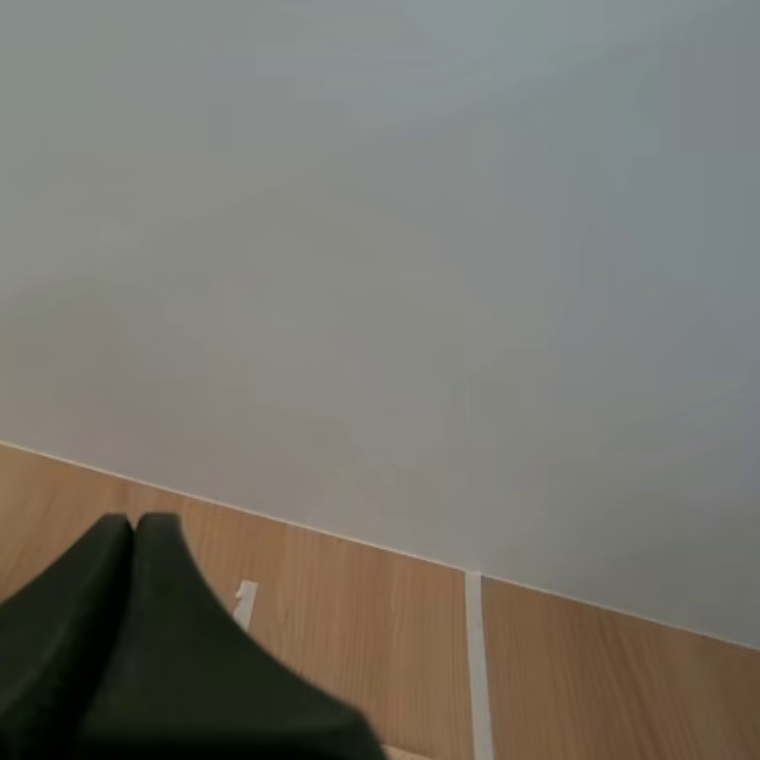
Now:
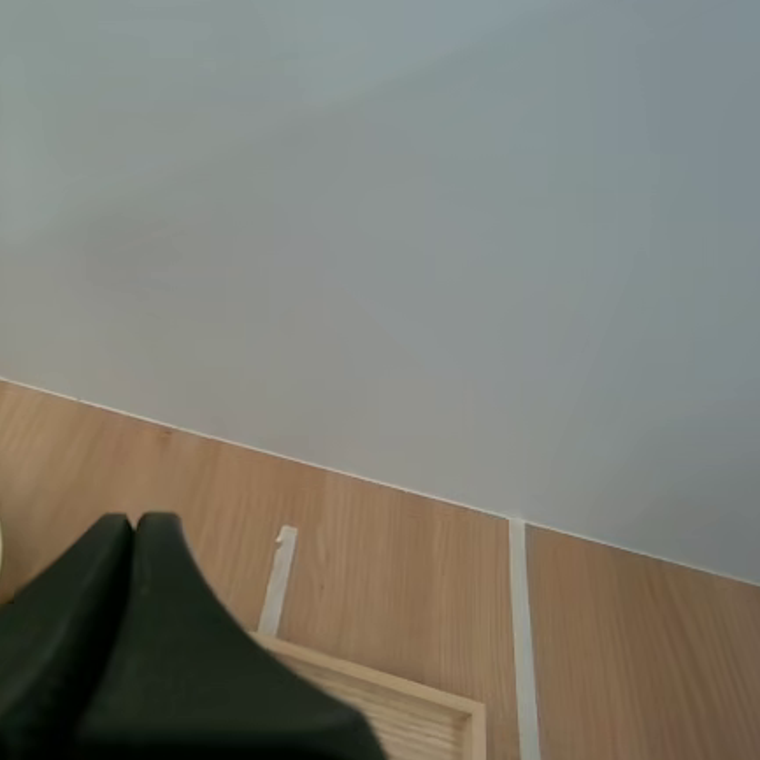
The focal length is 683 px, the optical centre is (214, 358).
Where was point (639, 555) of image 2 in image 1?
[591, 606]
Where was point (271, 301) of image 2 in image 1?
[229, 357]
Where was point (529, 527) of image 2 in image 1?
[485, 579]
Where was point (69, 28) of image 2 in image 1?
[33, 96]
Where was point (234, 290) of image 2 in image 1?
[193, 347]
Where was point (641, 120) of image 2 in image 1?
[572, 195]
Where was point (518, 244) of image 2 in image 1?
[464, 307]
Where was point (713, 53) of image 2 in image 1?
[632, 138]
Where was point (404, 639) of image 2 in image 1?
[363, 696]
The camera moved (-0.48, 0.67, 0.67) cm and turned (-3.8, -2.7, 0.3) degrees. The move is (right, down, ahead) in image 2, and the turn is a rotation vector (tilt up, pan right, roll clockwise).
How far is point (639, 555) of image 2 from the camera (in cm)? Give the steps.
Match in image 1: (591, 606)
Lens distortion: small
Corrected for the turn = (591, 606) rotated by (3.8, 2.7, -0.3) degrees = (627, 560)
Shift in x = 627 - 639 = -12 px
Pixels from centre = 627 - 214 = 413 px
Depth = (focal length · move right - pixels from centre · move ahead) / shift = (683 · (-0.48) - 413 · 0.67) / (-12) = (-327.84 - 276.71) / (-12) = -604.55 / (-12) = 50.4 cm
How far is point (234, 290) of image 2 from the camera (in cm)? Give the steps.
Match in image 1: (193, 347)
Lens distortion: small
Corrected for the turn = (193, 347) rotated by (3.8, 2.7, -0.3) degrees = (225, 302)
Shift in y = 302 - 290 = 12 px
Pixels from centre = 302 - 358 = -56 px
Depth = (focal length · move down - pixels from centre · move ahead) / shift = (683 · 0.67 - (-56) · 0.67) / 12 = (457.61 - (-37.52)) / 12 = 495.13 / 12 = 41.3 cm
